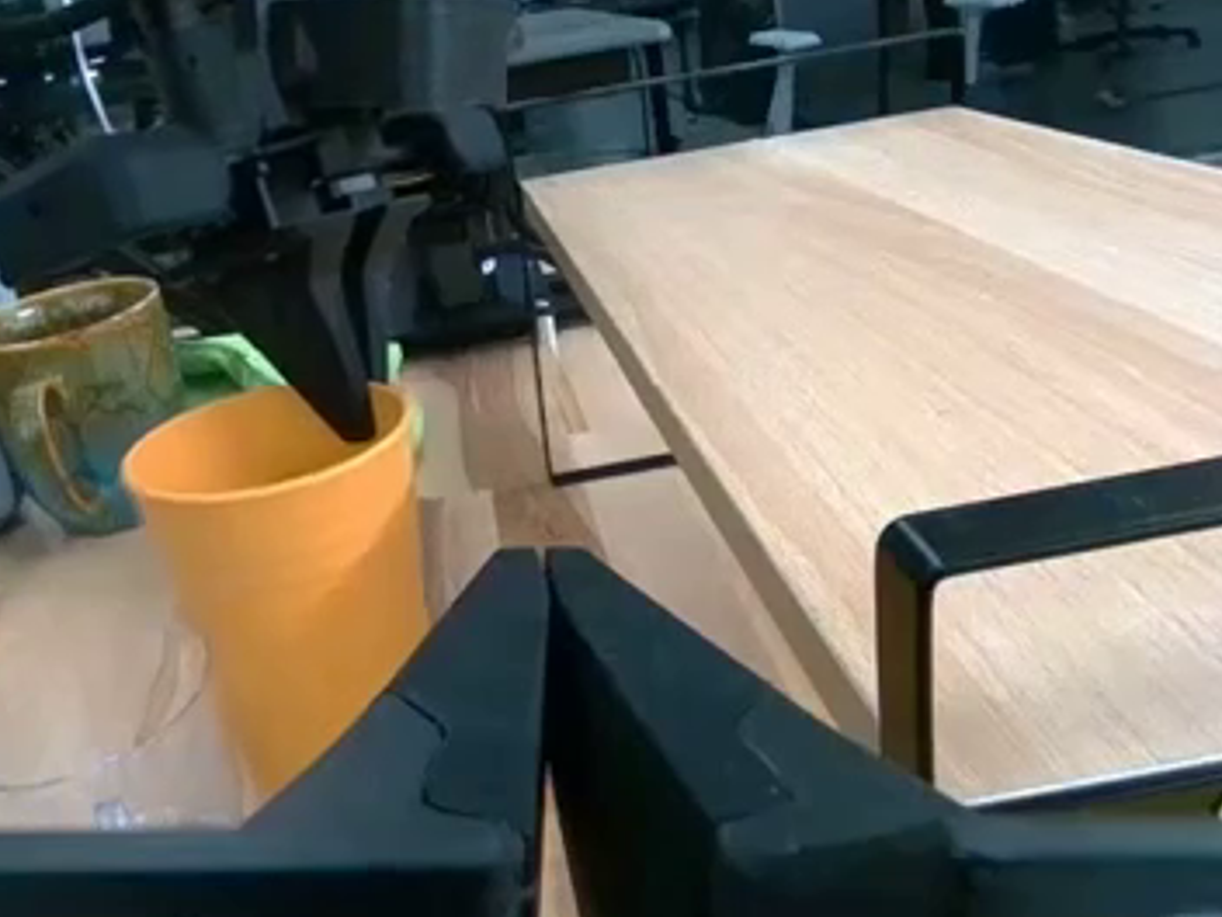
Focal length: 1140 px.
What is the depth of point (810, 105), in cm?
351.7
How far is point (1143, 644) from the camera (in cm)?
15.0
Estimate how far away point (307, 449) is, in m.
0.353
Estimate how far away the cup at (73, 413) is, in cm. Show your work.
Actual size: about 8.9 cm
Edge pixels: (2, 437), (177, 379)
Size in the image = sqrt((177 - 2)^2 + (437 - 379)^2) = 184 px
Distance from the camera = focal length * actual size / size in the image = 1140 * 8.9 / 184 = 55.1 cm
